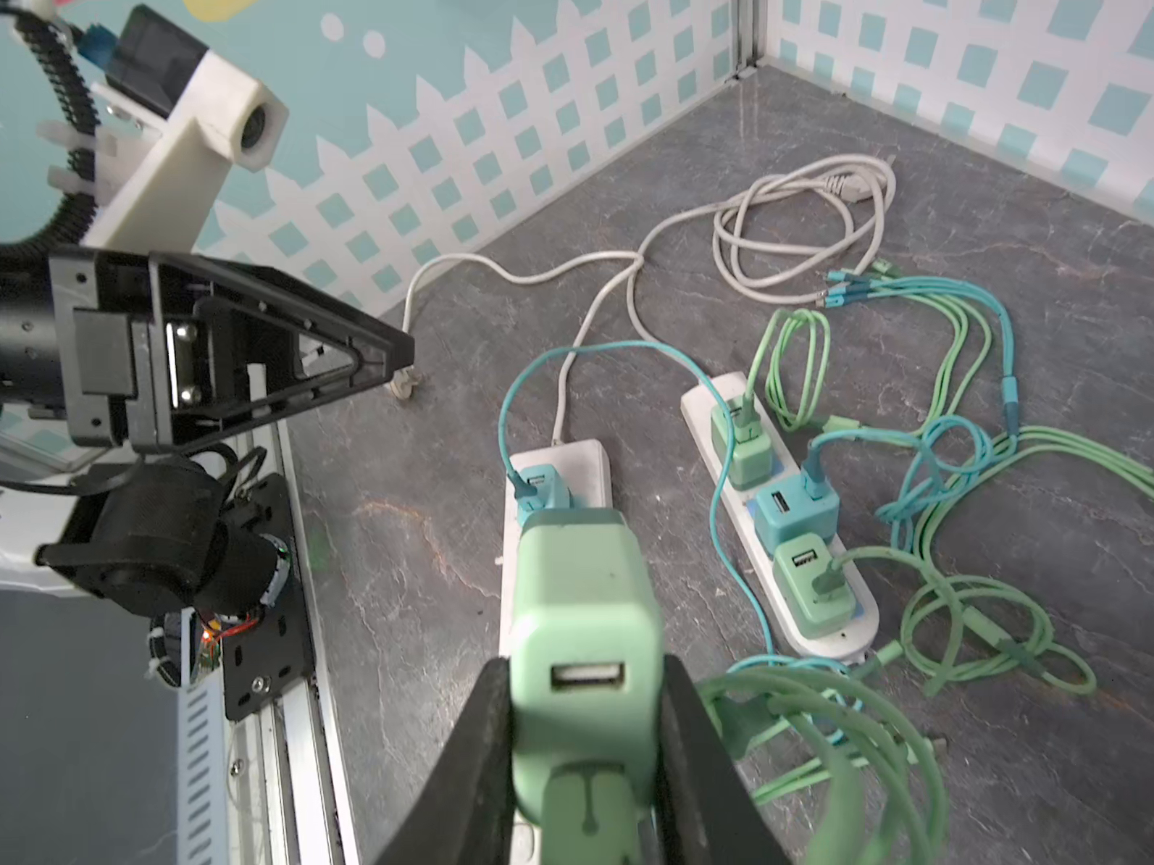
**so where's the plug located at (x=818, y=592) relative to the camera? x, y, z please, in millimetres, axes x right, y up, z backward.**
[113, -81, -237]

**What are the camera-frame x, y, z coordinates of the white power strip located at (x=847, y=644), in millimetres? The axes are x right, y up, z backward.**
[145, -118, -269]

